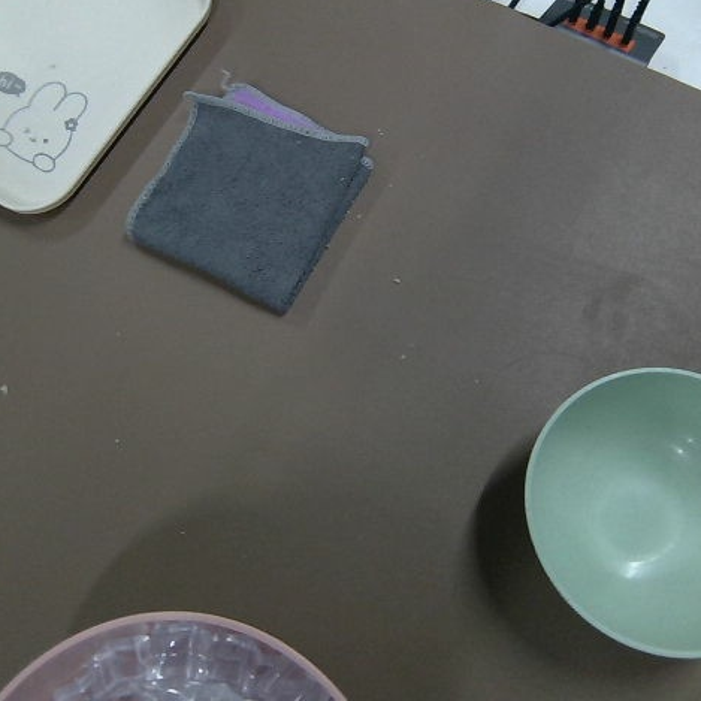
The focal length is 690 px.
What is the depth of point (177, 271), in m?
0.449
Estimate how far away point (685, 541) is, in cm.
36.3
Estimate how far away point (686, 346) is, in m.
0.405
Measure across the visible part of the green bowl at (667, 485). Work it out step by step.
Physical size ~ 13.4 cm
Edges: (666, 369), (666, 655)
Size in the image = 655 - 369 = 286 px
